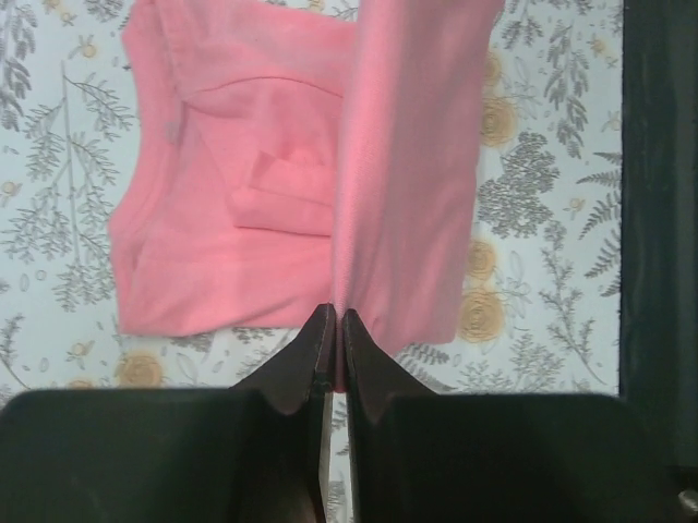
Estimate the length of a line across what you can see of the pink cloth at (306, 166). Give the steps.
True span ≈ 23.5 cm
Opposite edges: (140, 154), (475, 179)
Span in pixels = √((475 - 140)² + (179 - 154)²) = 336 px
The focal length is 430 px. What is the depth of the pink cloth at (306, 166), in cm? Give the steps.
Distance = focal length · true span / span in pixels = 430 · 23.5 / 336 = 30.1 cm
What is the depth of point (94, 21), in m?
0.29
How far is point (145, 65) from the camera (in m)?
0.29
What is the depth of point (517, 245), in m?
0.32
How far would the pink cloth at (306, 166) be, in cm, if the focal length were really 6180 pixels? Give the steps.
Distance = focal length · true span / span in pixels = 6180 · 23.5 / 336 = 432.2 cm
